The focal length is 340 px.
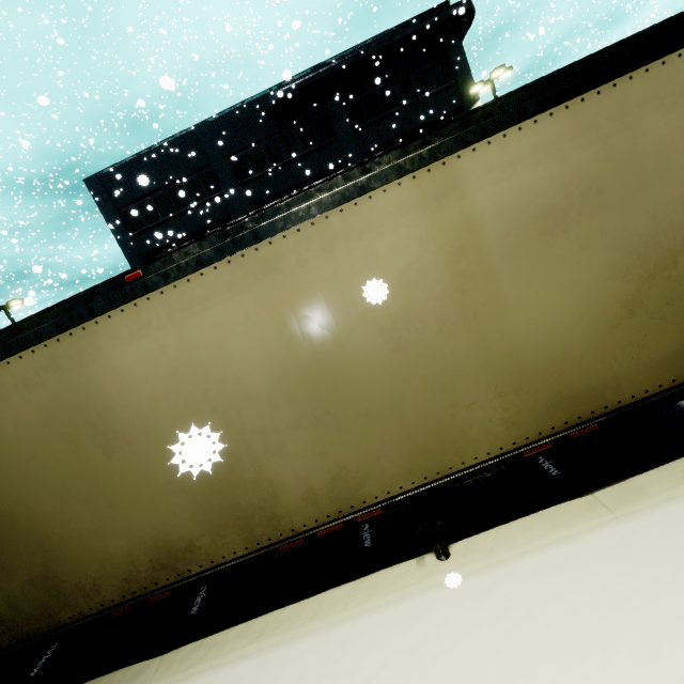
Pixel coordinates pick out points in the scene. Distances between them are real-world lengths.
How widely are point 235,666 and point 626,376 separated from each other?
456 centimetres

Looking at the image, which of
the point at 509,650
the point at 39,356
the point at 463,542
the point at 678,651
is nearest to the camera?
the point at 678,651

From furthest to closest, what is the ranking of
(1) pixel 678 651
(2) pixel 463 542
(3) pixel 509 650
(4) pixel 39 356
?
(2) pixel 463 542 > (4) pixel 39 356 > (3) pixel 509 650 > (1) pixel 678 651

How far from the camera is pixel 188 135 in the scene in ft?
71.0

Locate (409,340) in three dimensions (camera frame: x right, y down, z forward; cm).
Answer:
(56, -1, 284)

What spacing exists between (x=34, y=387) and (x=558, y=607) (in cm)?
465

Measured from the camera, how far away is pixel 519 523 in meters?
3.50

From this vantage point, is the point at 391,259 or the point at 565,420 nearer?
the point at 391,259

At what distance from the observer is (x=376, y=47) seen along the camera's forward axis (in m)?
19.6

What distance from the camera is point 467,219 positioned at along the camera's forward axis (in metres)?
2.65

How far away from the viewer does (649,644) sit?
231 centimetres

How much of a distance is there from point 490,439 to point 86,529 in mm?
3774

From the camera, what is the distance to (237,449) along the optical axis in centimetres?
301

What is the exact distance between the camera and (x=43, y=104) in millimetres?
5371

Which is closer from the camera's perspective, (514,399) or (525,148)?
(525,148)

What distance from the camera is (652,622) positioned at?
2.40 m

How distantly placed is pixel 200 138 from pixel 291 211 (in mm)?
23841

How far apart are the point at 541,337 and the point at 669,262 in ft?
3.74

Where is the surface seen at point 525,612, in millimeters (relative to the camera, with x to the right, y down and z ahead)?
(1490, 2202, 2779)

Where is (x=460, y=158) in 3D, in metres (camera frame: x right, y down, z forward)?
(0.89, -1.38, 2.57)

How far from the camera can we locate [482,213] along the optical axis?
2.65m

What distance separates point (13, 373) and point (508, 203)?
4.24 m

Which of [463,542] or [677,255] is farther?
[463,542]
